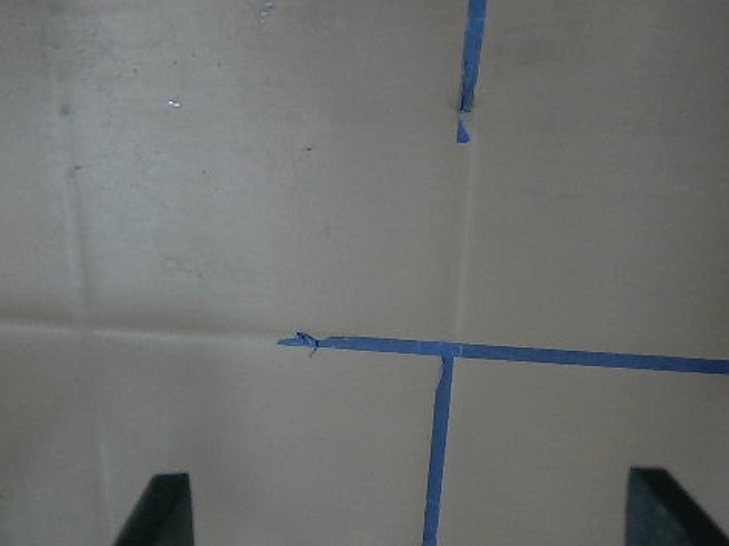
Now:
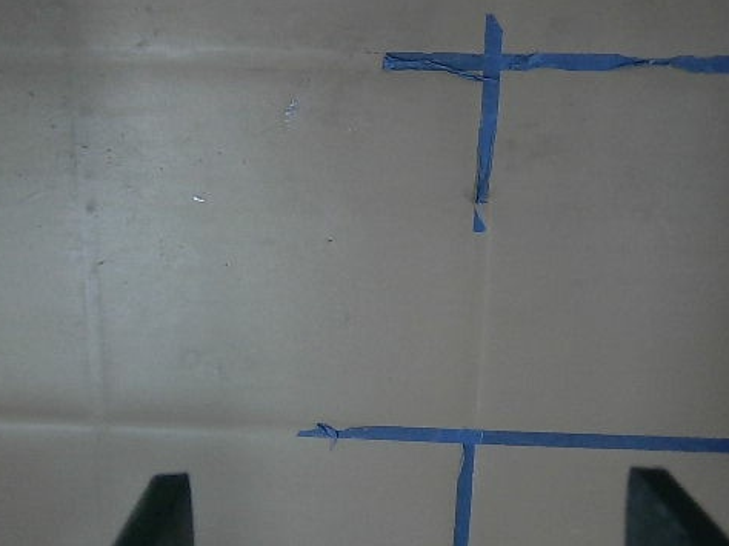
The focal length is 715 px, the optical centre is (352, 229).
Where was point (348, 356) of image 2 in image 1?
[327, 267]
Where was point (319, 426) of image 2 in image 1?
[298, 335]
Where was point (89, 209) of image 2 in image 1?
[64, 113]
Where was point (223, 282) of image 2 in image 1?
[201, 189]
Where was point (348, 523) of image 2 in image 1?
[327, 430]
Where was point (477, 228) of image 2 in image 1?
[461, 138]
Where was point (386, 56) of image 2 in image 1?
out of view
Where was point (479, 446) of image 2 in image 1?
[458, 360]
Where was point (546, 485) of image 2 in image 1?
[524, 399]
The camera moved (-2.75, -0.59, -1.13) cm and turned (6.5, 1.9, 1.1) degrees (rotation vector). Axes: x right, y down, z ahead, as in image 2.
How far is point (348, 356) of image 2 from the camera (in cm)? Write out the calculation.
In image 1: (327, 267)
Lens distortion: small
Corrected for the turn = (327, 267) rotated by (-6.5, -1.9, -1.1) degrees = (304, 350)
Parallax in x = 304 - 348 = -44 px
Pixels from centre = 304 - 352 = -48 px
Depth = (focal length * move right - pixels from centre * move ahead) / parallax = (715 * (-2.75) - (-48) * (-1.13)) / (-44) = (-1966.25 - 54.24) / (-44) = -2020.49 / (-44) = 45.9 cm
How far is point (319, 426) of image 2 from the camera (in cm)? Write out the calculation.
In image 1: (298, 335)
Lens distortion: small
Corrected for the turn = (298, 335) rotated by (-6.5, -1.9, -1.1) degrees = (275, 421)
Parallax in x = 275 - 319 = -44 px
Pixels from centre = 275 - 352 = -77 px
Depth = (focal length * move right - pixels from centre * move ahead) / parallax = (715 * (-2.75) - (-77) * (-1.13)) / (-44) = (-1966.25 - 87.01) / (-44) = -2053.26 / (-44) = 46.7 cm
